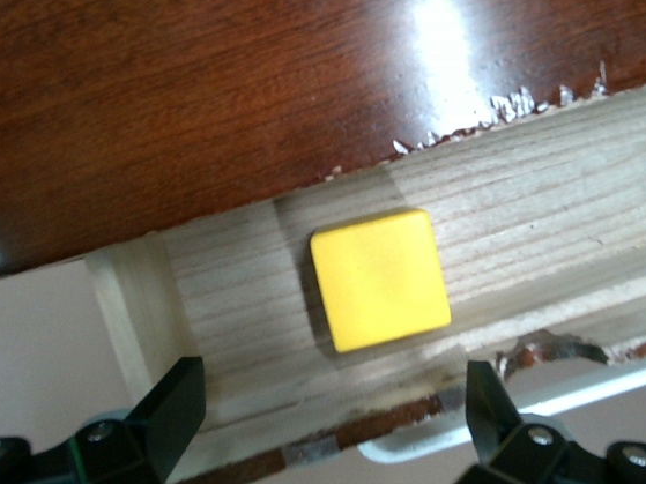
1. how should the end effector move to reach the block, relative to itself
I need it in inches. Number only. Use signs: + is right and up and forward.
[1, 1, 1]
